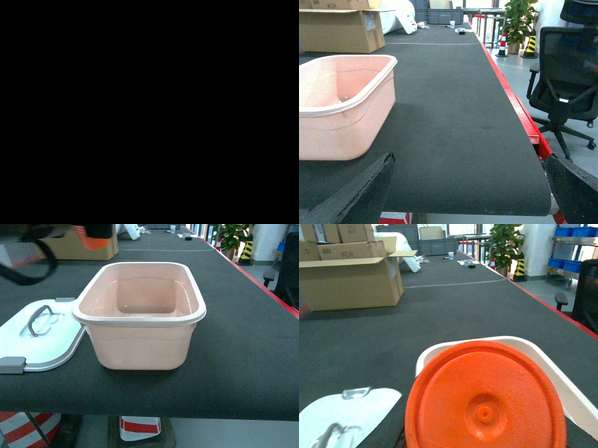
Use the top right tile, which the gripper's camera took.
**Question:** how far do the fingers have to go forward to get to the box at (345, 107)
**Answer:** 18.2 cm

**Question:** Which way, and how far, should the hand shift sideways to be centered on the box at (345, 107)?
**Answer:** Left by 17.8 cm

